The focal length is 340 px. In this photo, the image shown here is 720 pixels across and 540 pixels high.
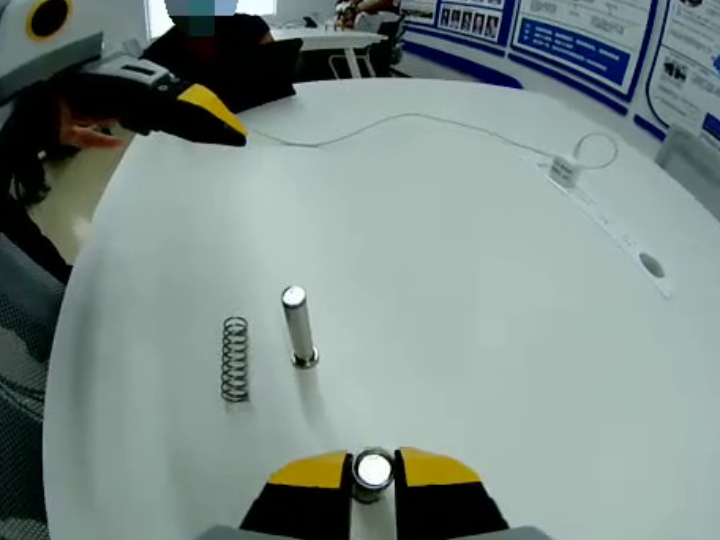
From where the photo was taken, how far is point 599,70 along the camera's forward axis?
1478 millimetres

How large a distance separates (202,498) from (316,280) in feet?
0.54

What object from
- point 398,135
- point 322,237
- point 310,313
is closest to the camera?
point 310,313

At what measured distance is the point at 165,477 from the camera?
0.13m

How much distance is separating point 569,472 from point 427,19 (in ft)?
13.73

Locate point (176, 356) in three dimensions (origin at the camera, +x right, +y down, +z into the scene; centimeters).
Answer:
(-12.0, 5.3, 18.8)

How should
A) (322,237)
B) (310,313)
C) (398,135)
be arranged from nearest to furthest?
(310,313), (322,237), (398,135)

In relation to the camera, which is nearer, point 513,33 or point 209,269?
point 209,269

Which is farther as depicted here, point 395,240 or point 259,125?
point 259,125

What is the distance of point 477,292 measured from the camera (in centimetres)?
23.7

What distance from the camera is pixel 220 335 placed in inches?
7.94

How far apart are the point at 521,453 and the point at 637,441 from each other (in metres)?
0.10

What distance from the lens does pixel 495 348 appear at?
0.20m

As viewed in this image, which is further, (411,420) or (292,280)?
(292,280)

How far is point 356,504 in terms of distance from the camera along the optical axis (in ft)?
0.44

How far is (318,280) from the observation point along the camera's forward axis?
0.24m

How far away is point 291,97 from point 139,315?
523 millimetres

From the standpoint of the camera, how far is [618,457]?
140 millimetres

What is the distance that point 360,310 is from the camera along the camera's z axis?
22.1cm

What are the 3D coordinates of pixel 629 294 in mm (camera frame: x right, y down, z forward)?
(259, 18, 245)

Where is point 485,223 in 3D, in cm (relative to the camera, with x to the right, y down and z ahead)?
(11.9, -4.6, 30.1)

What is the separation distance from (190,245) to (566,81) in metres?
2.60

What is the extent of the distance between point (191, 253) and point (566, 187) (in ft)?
1.45
